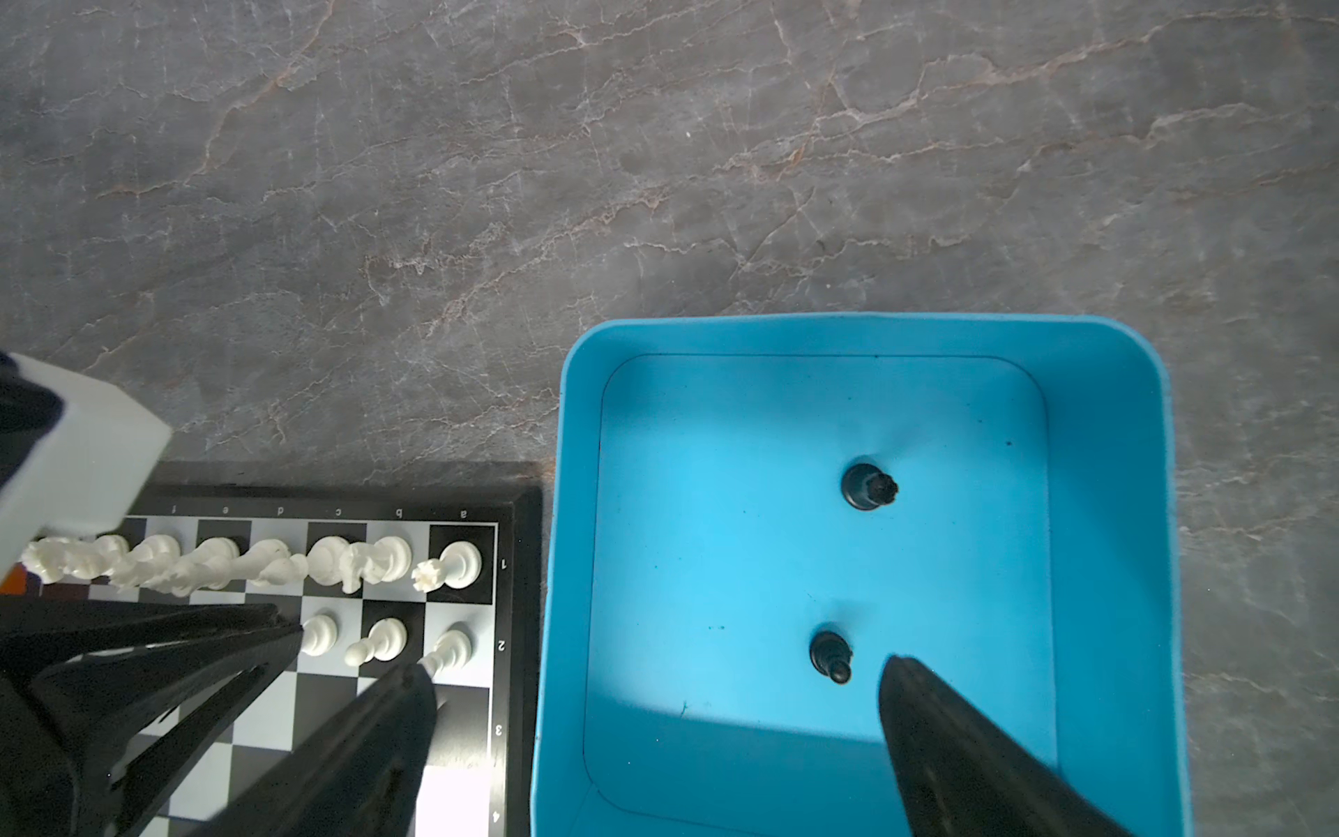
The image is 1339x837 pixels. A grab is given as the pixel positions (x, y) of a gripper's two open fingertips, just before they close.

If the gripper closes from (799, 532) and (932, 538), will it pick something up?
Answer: No

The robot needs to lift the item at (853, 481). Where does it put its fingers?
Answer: [[822, 486], [907, 486]]

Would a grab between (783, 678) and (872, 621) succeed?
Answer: Yes

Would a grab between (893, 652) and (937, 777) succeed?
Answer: No

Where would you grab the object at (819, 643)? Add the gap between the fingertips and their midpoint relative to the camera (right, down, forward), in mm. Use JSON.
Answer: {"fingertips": [[806, 616], [854, 694]], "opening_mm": 31, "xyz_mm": [69, 89, 185]}

